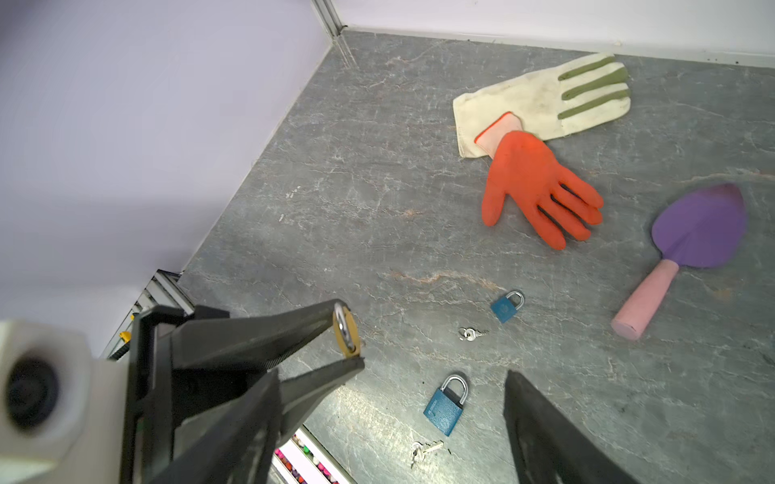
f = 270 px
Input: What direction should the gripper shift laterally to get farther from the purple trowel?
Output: left
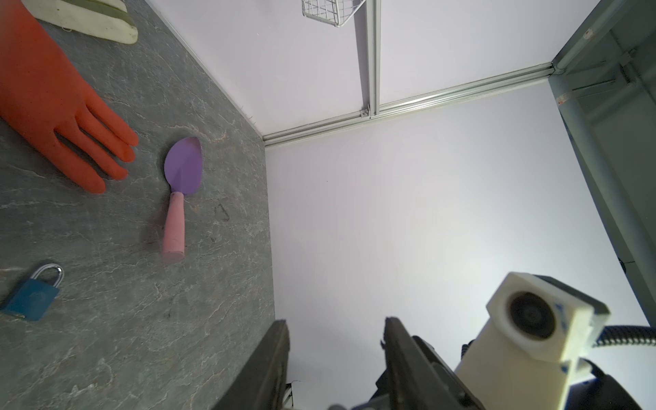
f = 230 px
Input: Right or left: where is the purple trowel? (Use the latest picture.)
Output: left
